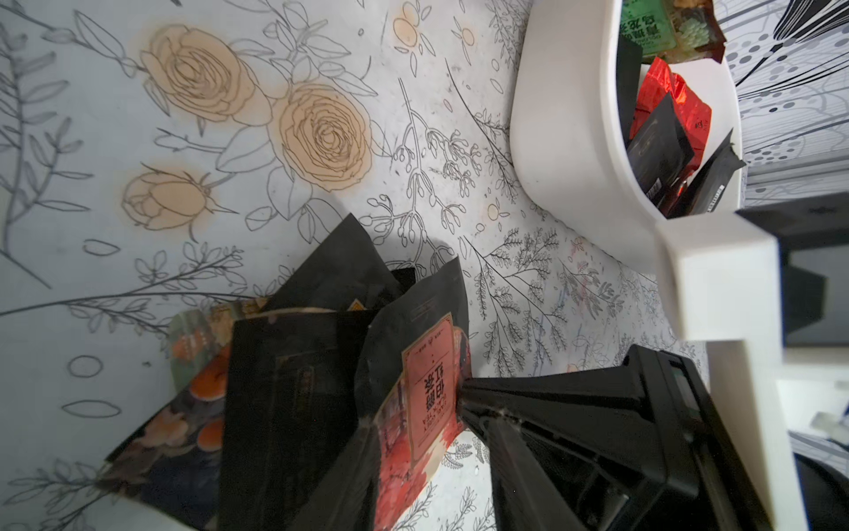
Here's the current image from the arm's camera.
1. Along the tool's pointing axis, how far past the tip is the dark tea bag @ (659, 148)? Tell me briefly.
141 mm forward.
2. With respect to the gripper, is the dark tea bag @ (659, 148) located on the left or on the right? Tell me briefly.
Going by the photo, right.
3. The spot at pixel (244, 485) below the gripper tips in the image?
Yes.
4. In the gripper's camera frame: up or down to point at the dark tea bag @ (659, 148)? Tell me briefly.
Up, in the camera frame.
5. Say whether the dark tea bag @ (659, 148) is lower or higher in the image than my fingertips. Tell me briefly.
The dark tea bag @ (659, 148) is higher in the image.
